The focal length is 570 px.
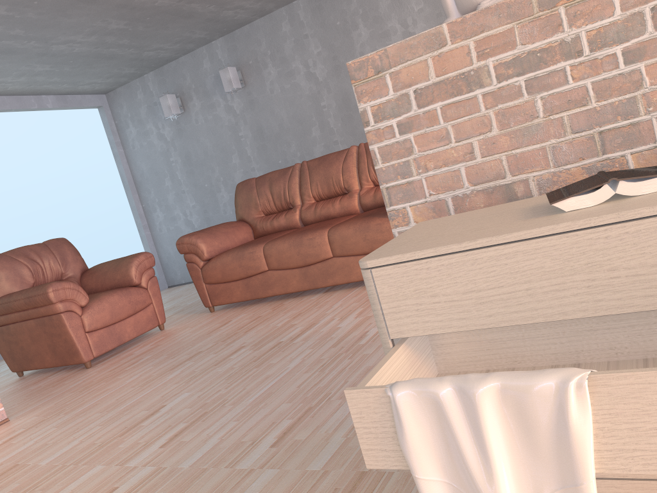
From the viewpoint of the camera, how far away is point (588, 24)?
3.99 ft

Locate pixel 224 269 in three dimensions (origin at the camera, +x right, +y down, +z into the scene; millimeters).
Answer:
(-794, 174, 4334)

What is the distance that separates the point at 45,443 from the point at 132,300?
171cm

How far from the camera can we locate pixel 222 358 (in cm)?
309

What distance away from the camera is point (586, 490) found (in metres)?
0.76

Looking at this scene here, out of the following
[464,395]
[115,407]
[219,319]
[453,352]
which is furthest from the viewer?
[219,319]

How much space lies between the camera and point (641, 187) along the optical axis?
3.09ft

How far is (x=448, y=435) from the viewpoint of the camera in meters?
0.84

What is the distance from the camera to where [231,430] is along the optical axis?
6.81ft

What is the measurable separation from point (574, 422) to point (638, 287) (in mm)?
265

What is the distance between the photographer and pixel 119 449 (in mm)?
2208

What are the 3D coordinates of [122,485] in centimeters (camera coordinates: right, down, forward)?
(-68, 79, 188)

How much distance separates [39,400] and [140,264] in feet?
4.13

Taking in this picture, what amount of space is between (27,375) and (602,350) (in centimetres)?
420

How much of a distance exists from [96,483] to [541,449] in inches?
66.6

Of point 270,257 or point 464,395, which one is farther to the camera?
point 270,257

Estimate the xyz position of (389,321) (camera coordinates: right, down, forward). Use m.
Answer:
(0.12, 0.14, 1.09)

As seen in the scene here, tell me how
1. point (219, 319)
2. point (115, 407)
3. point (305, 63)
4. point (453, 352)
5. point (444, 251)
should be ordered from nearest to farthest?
point (444, 251) < point (453, 352) < point (115, 407) < point (219, 319) < point (305, 63)

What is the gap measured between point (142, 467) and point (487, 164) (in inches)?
60.2

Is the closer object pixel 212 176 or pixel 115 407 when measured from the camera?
pixel 115 407

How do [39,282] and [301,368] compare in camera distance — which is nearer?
[301,368]

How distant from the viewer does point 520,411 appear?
0.78 metres

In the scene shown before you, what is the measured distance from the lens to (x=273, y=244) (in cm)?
411
